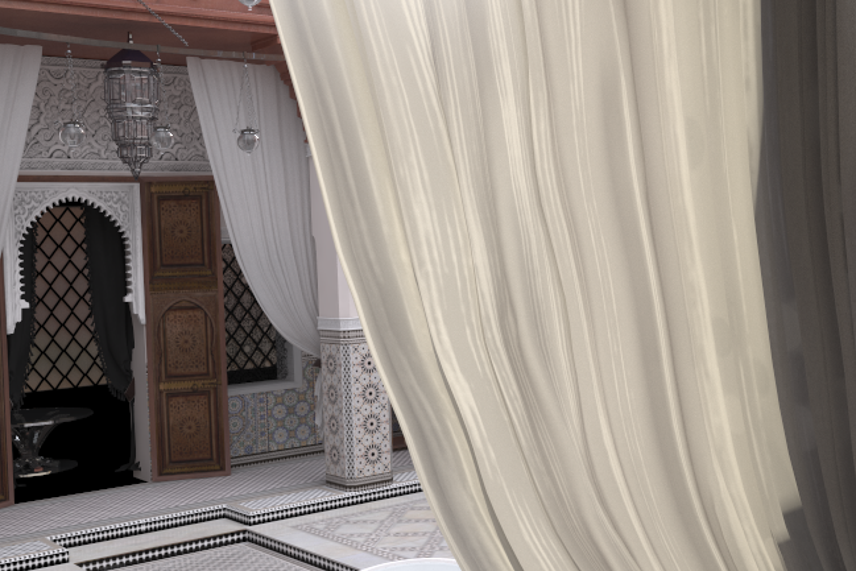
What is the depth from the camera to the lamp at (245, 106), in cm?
419.6
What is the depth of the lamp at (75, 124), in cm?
377.5
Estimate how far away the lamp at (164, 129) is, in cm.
399.7
